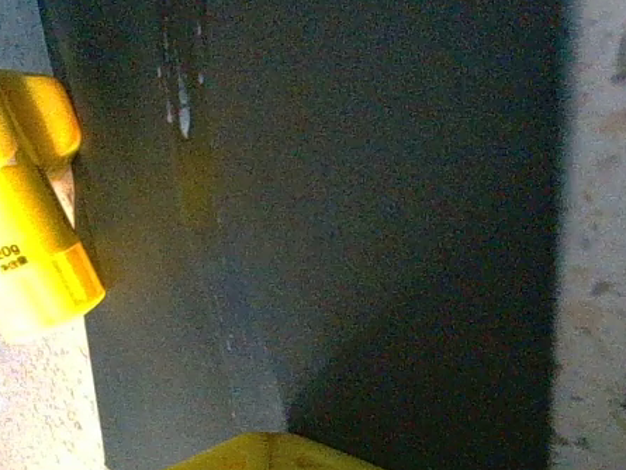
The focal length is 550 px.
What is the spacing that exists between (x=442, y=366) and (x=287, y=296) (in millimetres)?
27

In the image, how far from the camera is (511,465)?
2.50 inches

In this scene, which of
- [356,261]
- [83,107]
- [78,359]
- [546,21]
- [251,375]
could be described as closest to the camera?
[546,21]

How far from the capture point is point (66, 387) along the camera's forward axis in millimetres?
181

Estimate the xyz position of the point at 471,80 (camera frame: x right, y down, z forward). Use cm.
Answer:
(1.6, -1.6, 5.8)

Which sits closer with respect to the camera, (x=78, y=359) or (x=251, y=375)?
(x=251, y=375)

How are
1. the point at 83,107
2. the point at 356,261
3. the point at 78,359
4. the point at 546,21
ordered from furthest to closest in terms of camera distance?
the point at 78,359
the point at 83,107
the point at 356,261
the point at 546,21

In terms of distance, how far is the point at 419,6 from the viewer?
0.198ft

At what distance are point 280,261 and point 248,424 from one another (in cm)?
3.6

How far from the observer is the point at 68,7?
123mm

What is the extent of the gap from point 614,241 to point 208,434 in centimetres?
8.9

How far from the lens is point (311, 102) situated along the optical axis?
0.241ft

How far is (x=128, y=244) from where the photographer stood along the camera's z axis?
0.123 m

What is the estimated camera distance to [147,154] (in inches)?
4.29

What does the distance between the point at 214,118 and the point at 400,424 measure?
0.055 metres

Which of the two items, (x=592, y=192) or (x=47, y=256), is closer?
(x=592, y=192)

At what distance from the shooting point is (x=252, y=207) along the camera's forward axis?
0.087 meters

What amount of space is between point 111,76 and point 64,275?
0.142 ft

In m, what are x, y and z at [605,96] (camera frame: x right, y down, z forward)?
(0.026, -0.012, 0.051)

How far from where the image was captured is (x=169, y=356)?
12.0cm

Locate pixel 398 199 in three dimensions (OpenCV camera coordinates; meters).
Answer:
(0.010, -0.004, 0.066)

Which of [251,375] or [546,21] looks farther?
[251,375]
